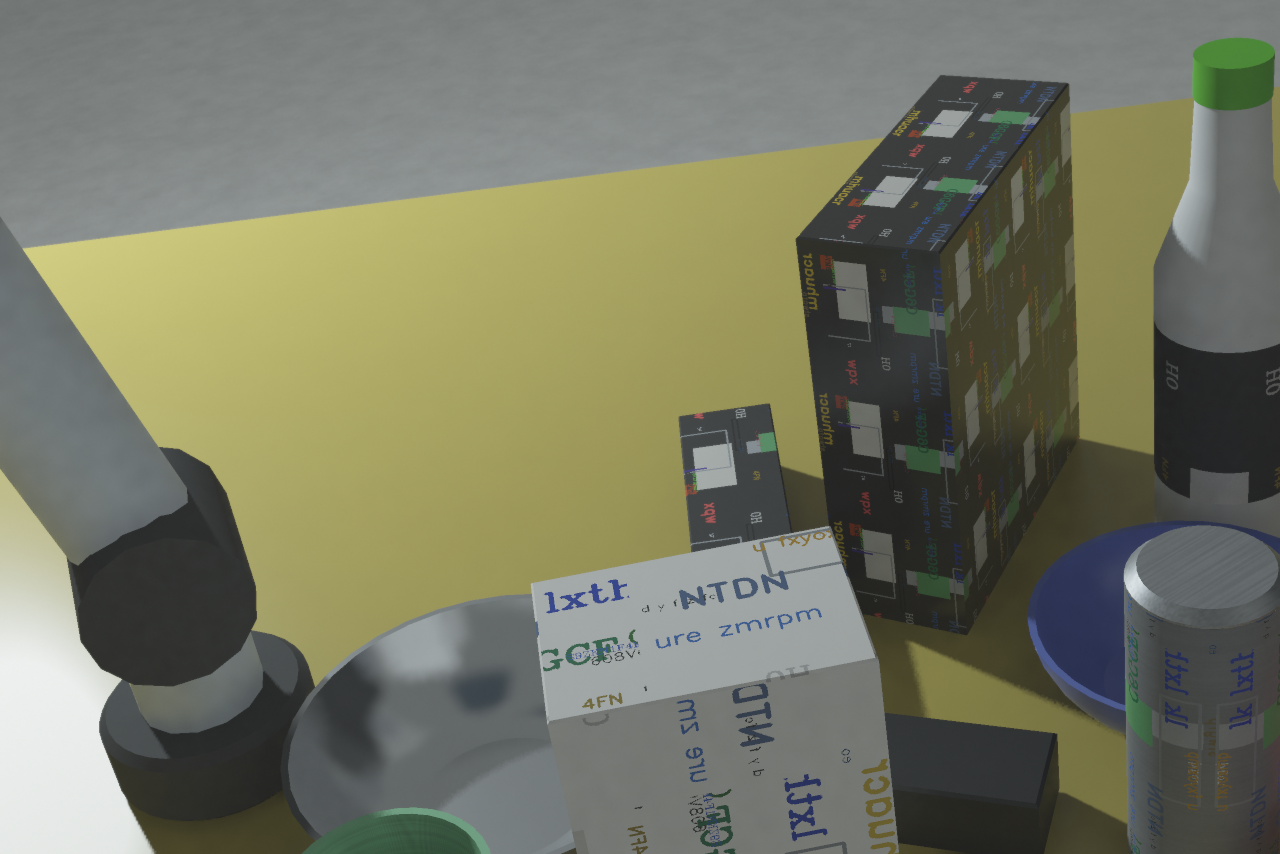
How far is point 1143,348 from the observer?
0.995 metres

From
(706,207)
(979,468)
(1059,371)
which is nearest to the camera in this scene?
(979,468)

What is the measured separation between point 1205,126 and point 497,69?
9.546 ft

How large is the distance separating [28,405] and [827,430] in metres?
0.318

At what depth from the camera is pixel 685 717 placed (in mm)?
566

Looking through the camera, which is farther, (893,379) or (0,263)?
(893,379)

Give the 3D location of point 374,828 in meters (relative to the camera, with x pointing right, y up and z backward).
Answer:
(-0.092, -0.140, -0.665)

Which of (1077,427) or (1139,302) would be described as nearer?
(1077,427)

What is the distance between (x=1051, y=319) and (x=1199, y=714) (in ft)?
0.901

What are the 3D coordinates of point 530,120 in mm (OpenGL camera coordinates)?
(-191, 534, -3328)

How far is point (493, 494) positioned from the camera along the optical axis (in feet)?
3.182

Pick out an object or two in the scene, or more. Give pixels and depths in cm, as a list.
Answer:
- box (945, 344): 74.4 cm
- block (972, 785): 70.5 cm

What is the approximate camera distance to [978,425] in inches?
31.26

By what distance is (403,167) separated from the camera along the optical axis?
3.239 metres

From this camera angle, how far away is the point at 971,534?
0.807 meters

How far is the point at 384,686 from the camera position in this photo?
80.8 centimetres

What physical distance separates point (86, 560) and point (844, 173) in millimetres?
629

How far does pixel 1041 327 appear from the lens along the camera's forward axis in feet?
2.795
